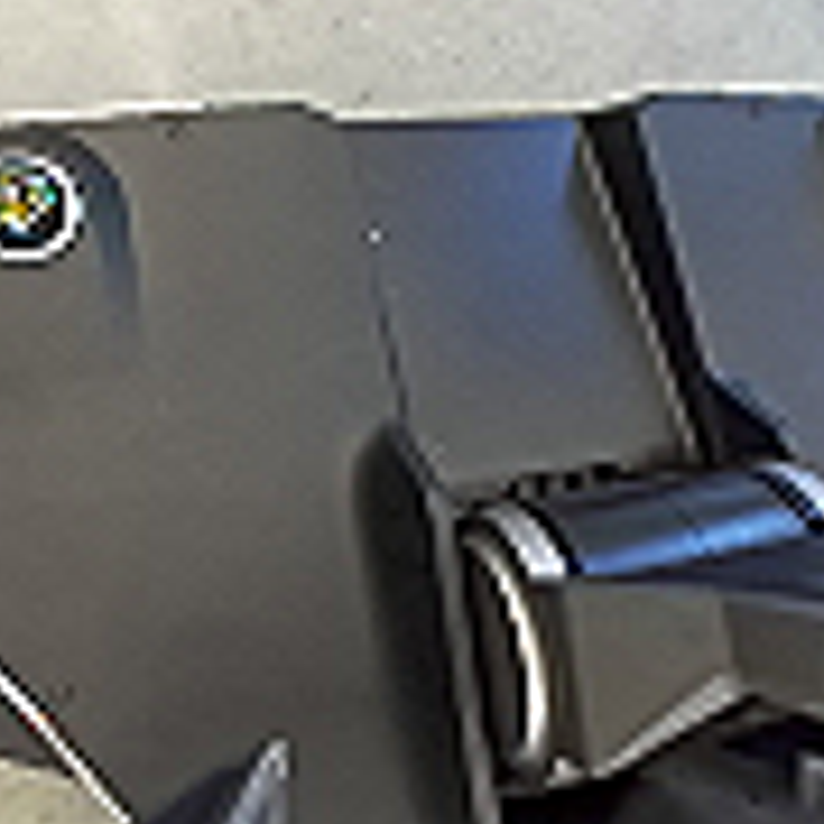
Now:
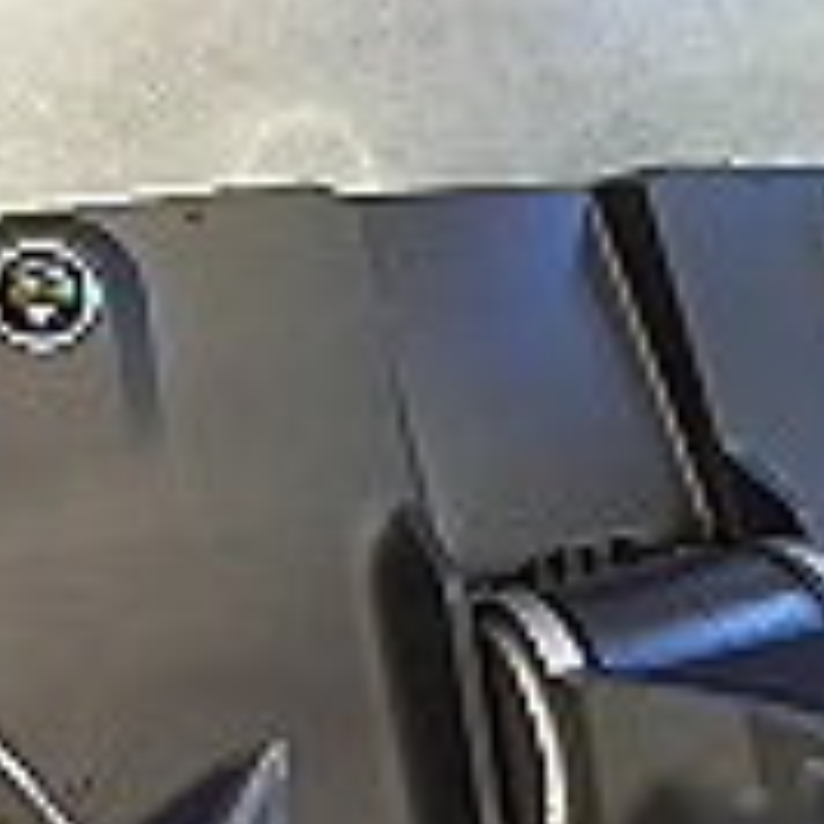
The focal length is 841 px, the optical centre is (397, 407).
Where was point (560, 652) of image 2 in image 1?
[541, 559]
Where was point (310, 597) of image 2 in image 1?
[292, 511]
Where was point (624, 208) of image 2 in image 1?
[615, 139]
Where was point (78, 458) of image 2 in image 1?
[60, 370]
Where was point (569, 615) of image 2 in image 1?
[551, 524]
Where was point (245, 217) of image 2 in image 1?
[230, 136]
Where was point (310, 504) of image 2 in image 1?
[293, 421]
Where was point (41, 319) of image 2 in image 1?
[22, 230]
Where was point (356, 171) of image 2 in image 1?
[347, 113]
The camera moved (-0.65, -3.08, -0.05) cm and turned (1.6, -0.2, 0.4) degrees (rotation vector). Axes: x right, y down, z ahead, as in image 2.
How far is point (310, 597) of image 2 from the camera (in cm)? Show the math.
Same point in image 1: (292, 511)
Lens distortion: small
With the camera's turn undone = (292, 511) rotated by (-1.6, 0.2, -0.4) degrees = (295, 536)
Shift in y = 536 − 597 = -61 px
Pixels from centre = 536 − 407 = 129 px
Depth = (focal length × move down − pixels from centre × move ahead) ÷ shift = (841 × (-3.08) − 129 × (-0.05)) ÷ (-61) = (-2590.28 − (-6.45)) ÷ (-61) = -2583.83 ÷ (-61) = 42.4 cm
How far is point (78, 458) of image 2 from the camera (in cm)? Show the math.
Same point in image 1: (60, 370)
Lens distortion: small
With the camera's turn undone = (60, 370) rotated by (-1.6, 0.2, -0.4) degrees = (64, 396)
Shift in y = 396 − 458 = -62 px
Pixels from centre = 396 − 407 = -11 px
Depth = (focal length × move down − pixels from centre × move ahead) ÷ shift = (841 × (-3.08) − (-11) × (-0.05)) ÷ (-62) = (-2590.28 − 0.55) ÷ (-62) = -2590.83 ÷ (-62) = 41.8 cm
